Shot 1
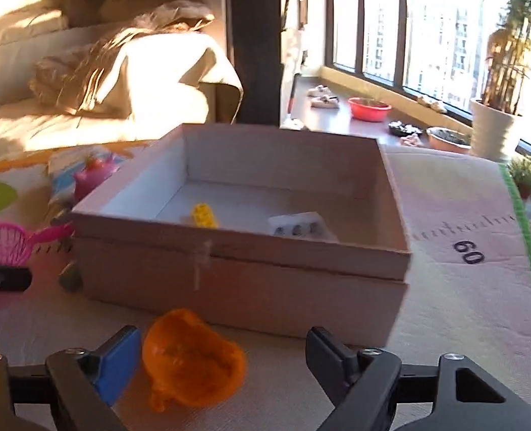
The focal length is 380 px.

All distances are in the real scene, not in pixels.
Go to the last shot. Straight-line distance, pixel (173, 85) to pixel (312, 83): 310.9 cm.
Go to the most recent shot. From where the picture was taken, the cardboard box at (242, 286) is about 19.8 cm away.
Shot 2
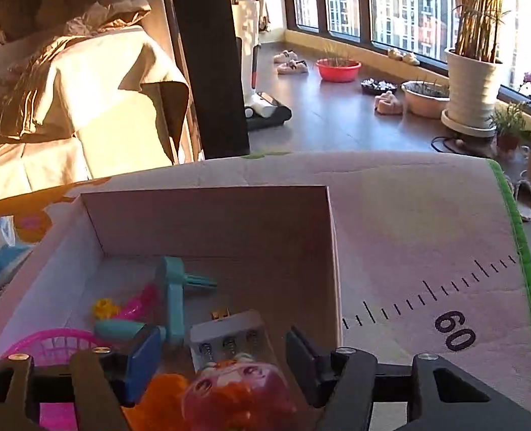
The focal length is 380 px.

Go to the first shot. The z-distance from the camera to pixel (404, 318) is 23.1 cm.
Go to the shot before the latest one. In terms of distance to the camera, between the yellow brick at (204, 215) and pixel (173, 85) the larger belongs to pixel (173, 85).
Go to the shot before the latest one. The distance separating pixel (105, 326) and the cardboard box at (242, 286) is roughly 9.4 cm.
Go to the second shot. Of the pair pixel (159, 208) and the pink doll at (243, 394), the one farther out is pixel (159, 208).
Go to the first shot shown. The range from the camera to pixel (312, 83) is 377.4 cm.
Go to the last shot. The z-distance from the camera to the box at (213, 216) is 27.3 cm.
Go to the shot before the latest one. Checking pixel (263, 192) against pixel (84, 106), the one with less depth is pixel (263, 192).
